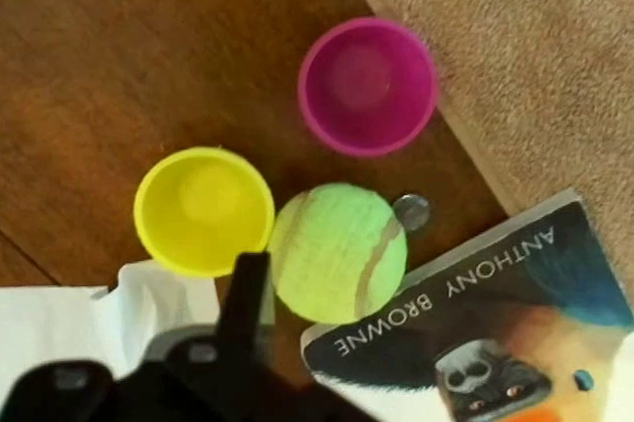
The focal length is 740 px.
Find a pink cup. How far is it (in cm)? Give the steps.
Pixel: (368, 76)
Edge pixels: (325, 143), (409, 31)
Size in the image = √((409 - 325)² + (143 - 31)²) = 140 px
True size ≈ 5.9 cm
Depth = focal length × true size / size in the image = 740 × 5.9 / 140 = 31.2 cm
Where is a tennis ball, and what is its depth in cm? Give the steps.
Pixel: (337, 247)
Edge pixels: (338, 184), (338, 324)
Size in the image = 324 - 184 = 140 px
True size ≈ 6.0 cm
Depth = focal length × true size / size in the image = 740 × 6.0 / 140 = 31.7 cm
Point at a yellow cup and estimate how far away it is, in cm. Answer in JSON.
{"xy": [203, 200], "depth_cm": 34.7}
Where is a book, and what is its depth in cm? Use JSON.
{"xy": [502, 353], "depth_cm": 38.1}
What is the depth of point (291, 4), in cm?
33.0
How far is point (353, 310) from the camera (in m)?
0.314
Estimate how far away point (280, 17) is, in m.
0.331
